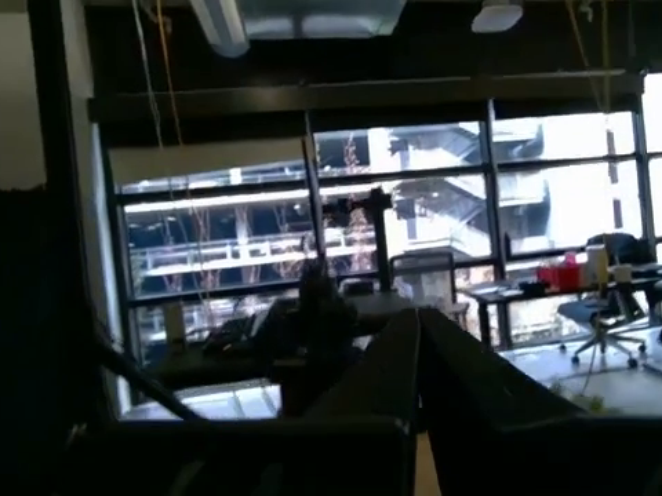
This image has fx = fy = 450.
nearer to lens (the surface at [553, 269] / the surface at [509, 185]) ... the surface at [553, 269]
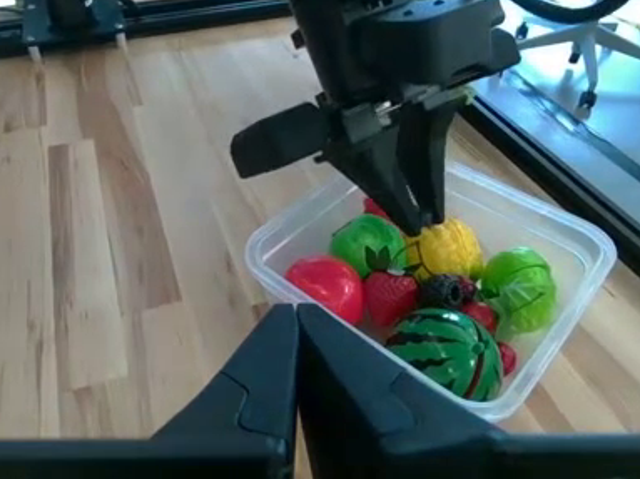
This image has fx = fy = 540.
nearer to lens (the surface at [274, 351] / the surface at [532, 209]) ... the surface at [274, 351]
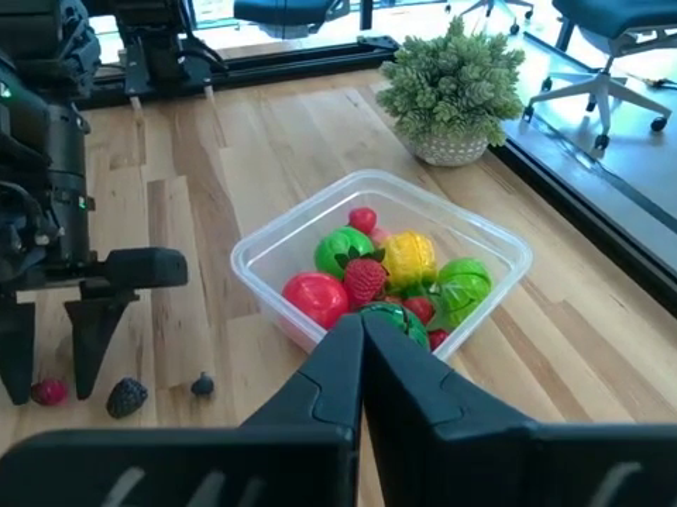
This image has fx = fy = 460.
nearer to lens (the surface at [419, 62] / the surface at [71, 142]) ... the surface at [71, 142]
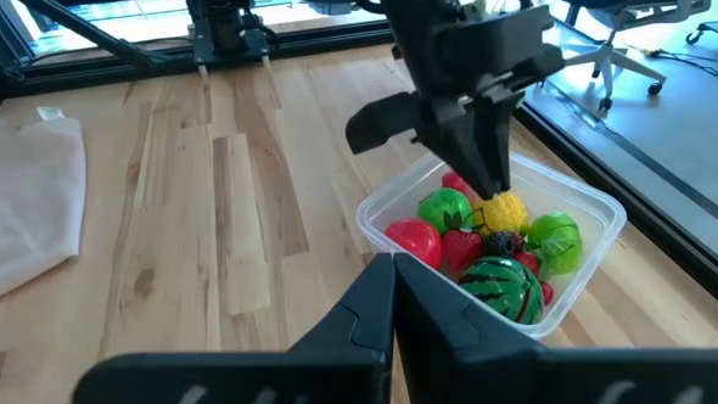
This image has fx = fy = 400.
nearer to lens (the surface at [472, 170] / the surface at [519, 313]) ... the surface at [519, 313]
